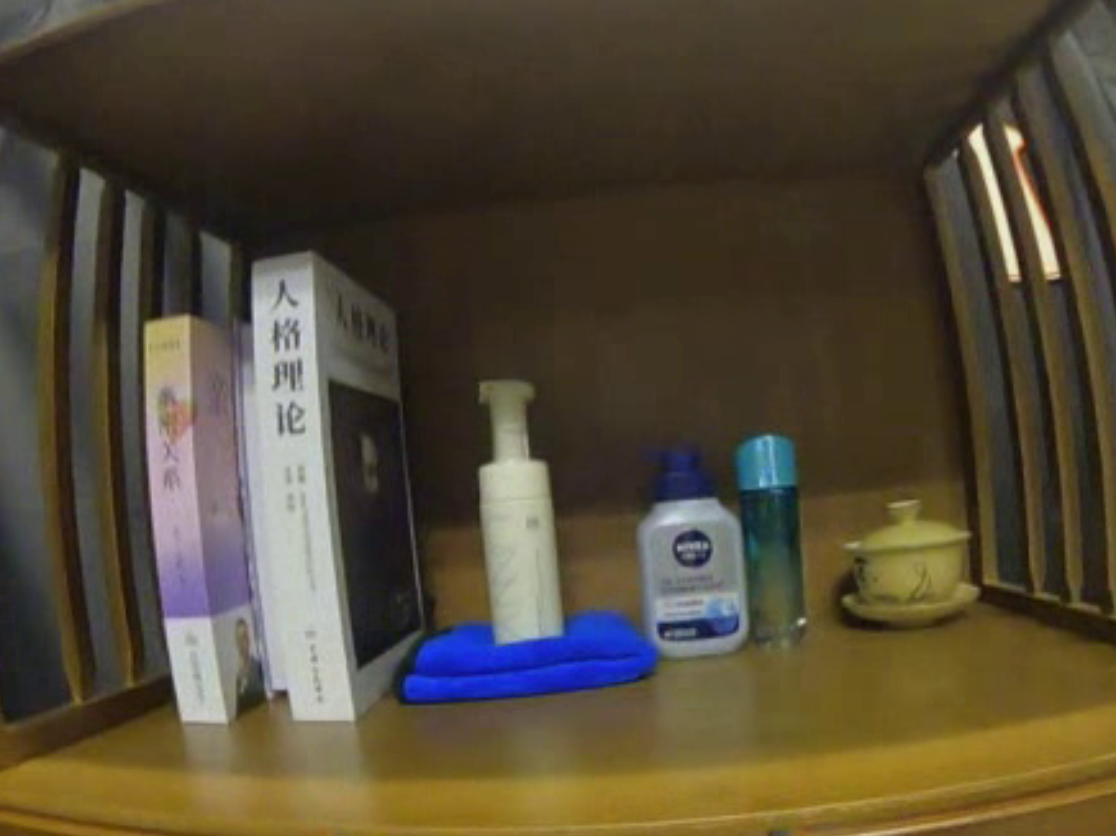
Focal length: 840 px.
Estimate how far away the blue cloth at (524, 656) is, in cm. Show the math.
Real size ≈ 12.6 cm
Edge pixels: (409, 668), (651, 644)
Size in the image = √((651 − 409)² + (668 − 644)²) = 243 px
Distance from the camera = focal length × real size ÷ size in the image = 840 × 12.6 ÷ 243 = 43.6 cm
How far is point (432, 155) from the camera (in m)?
0.477
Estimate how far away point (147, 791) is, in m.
0.286
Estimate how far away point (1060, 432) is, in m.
0.413
